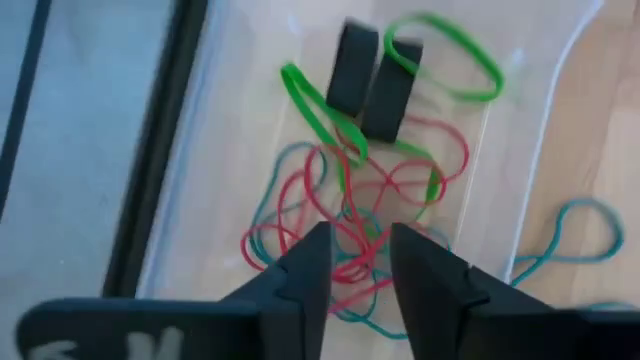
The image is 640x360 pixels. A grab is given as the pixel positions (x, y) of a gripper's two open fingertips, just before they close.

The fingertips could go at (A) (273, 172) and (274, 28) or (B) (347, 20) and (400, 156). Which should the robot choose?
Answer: B

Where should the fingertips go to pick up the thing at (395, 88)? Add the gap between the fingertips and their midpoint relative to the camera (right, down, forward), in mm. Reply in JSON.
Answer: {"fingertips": [[323, 47], [415, 141]], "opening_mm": 78, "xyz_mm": [26, -52, 186]}

